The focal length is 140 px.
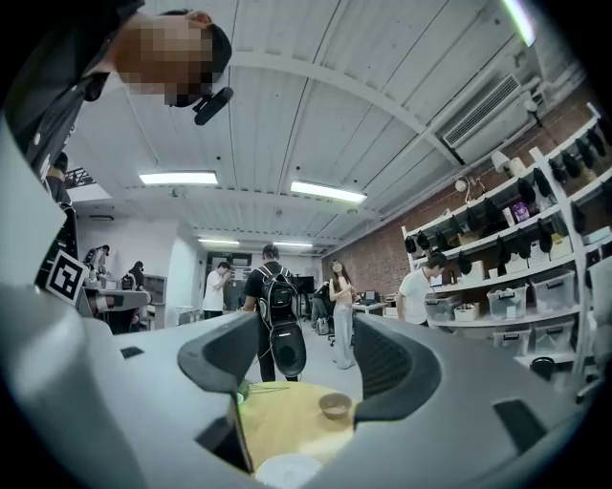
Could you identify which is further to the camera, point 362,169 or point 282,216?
point 282,216

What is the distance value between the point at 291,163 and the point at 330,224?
2.280 meters

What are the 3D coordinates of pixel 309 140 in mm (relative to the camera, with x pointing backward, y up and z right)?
(-1653, 1342, 68)

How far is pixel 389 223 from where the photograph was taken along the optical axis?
309.2cm

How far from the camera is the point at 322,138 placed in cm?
162.0

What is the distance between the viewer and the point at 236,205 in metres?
3.058

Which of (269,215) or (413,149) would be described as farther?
(269,215)

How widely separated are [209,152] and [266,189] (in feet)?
3.817

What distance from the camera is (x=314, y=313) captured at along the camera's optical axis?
3.886m

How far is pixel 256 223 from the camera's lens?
4020 millimetres

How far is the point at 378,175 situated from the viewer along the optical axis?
218.5cm

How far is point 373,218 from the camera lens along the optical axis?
3333 mm

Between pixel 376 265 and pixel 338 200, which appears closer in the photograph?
pixel 338 200

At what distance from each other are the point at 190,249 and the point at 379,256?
5624mm

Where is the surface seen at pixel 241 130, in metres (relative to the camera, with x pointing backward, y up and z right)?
(-1.425, 1.393, -0.769)

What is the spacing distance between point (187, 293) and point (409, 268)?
5.968 meters

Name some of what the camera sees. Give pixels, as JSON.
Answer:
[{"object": "table", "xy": [287, 420]}, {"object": "bowl", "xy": [335, 404]}]

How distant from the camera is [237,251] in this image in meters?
5.499
